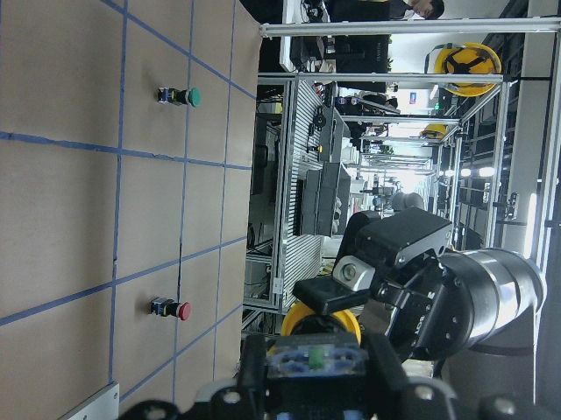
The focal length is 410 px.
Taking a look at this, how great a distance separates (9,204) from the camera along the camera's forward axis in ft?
1.722

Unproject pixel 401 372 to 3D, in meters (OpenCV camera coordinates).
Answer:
(0.035, 0.047, 0.119)

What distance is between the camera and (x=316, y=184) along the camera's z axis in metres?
2.194

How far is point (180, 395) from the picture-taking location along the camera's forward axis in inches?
41.41

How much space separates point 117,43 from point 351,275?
65.4 centimetres

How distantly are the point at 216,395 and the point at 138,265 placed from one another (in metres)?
0.758

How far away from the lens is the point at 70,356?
657 millimetres

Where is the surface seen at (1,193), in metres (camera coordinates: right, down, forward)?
(-0.357, -0.023, 0.513)

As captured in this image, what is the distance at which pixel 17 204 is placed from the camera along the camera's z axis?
0.538 metres

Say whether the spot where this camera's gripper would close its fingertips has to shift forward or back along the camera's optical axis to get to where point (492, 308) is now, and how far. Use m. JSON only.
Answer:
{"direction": "forward", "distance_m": 0.128}

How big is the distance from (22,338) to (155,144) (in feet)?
1.406

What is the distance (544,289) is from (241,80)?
1.060 meters

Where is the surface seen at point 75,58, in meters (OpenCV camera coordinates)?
(-0.311, -0.231, 0.610)

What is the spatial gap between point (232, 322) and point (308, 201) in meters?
0.971

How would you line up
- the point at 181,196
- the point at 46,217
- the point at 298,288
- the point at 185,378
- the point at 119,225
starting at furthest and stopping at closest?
1. the point at 185,378
2. the point at 181,196
3. the point at 119,225
4. the point at 46,217
5. the point at 298,288

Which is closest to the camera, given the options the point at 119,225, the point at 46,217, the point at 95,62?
the point at 46,217

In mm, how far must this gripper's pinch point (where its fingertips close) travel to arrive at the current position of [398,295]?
84

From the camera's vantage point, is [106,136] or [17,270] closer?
[17,270]

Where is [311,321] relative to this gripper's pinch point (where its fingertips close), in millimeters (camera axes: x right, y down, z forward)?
(2, -3, 42)

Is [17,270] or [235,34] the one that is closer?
[17,270]

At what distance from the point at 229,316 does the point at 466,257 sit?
1.128 meters

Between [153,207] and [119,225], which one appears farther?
[153,207]

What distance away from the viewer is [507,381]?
14.12 inches

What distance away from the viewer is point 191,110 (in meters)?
0.967

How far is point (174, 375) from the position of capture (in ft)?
3.330

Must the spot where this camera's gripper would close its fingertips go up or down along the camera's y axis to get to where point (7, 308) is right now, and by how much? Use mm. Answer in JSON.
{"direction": "down", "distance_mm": 71}

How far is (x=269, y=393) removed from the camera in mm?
122
